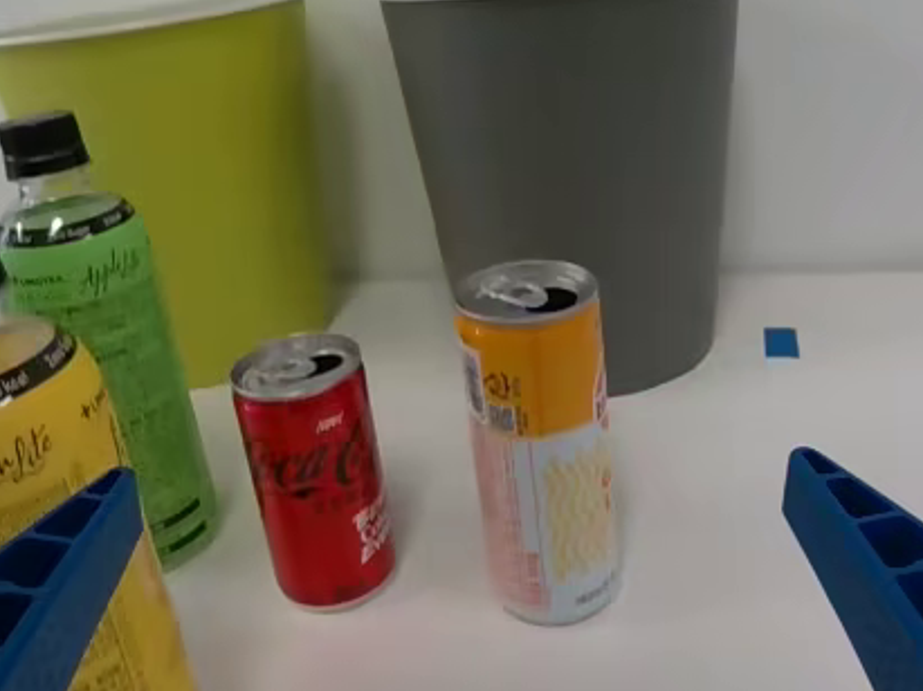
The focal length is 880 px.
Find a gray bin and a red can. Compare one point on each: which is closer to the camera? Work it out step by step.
Gray bin: at (607, 120), depth ≈ 43.1 cm
Red can: at (308, 429), depth ≈ 32.6 cm
Depths: 32.6 < 43.1
Closer to the camera: red can
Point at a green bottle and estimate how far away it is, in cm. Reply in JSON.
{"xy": [72, 254], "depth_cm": 34.7}
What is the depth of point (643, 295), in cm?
47.5
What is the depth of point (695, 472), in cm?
42.1
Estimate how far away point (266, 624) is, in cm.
35.9
